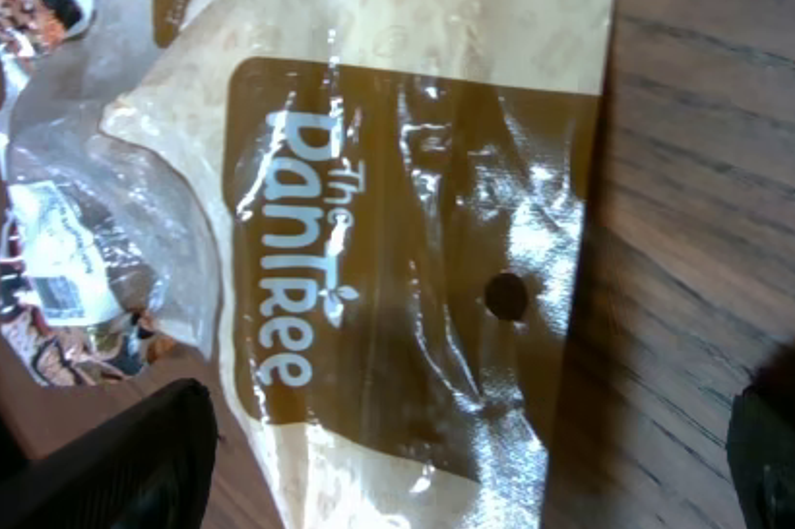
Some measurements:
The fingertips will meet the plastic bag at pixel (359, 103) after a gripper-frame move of 1.9 cm to the left, 4.0 cm up and 2.8 cm forward.
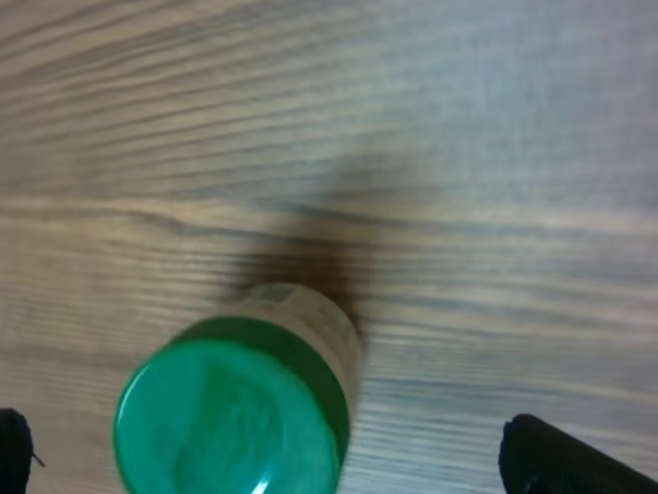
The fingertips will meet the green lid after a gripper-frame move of 1.0 cm to the left, 2.8 cm down and 2.6 cm forward.
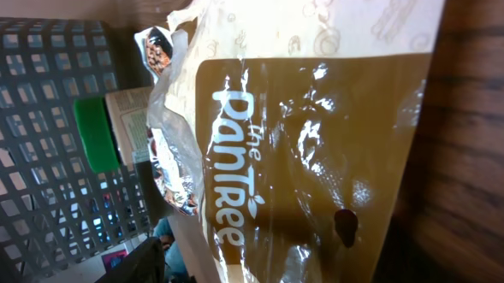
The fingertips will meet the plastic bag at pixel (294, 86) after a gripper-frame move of 1.7 cm to the right, 5.6 cm up and 0.1 cm back.
